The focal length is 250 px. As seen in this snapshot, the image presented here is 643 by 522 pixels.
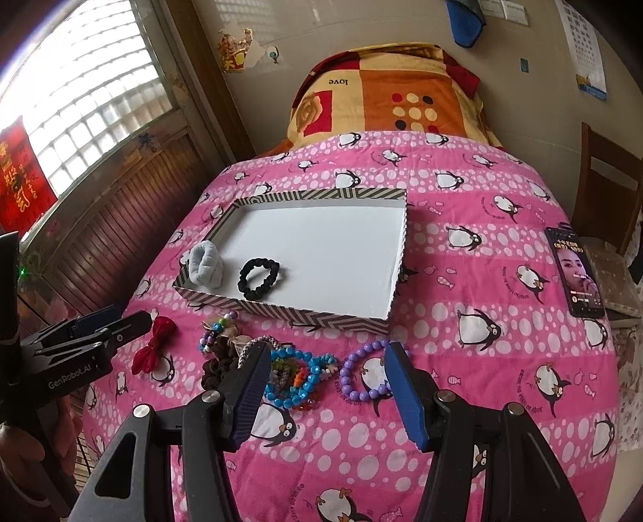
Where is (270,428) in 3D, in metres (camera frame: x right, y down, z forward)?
(-0.054, 0.146, 0.219)

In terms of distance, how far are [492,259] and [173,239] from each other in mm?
622

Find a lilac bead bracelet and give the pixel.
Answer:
(361, 371)

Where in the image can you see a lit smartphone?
[574, 273]

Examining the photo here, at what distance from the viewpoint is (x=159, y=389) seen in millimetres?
273

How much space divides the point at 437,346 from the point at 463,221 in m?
0.21

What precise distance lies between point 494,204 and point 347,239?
0.833 feet

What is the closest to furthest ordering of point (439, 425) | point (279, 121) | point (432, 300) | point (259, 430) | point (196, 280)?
point (439, 425) < point (259, 430) < point (432, 300) < point (196, 280) < point (279, 121)

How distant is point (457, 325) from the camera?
0.783ft

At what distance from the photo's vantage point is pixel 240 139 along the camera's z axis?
80.8 cm

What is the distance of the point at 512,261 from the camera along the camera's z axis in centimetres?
26.3

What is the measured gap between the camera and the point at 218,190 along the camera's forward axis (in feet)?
1.87

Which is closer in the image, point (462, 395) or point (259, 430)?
point (462, 395)

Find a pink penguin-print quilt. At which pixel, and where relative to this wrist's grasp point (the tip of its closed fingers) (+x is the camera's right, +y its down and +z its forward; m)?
[482, 361], offset (0.160, 0.041, 0.077)

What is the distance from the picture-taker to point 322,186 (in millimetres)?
460

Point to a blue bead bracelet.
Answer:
(299,375)

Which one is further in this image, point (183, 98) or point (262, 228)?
point (183, 98)

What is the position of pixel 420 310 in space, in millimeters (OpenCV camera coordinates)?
(108, 28, 262)

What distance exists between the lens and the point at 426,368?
0.22 m

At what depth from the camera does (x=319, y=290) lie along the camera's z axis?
1.023 feet

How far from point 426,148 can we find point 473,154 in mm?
103
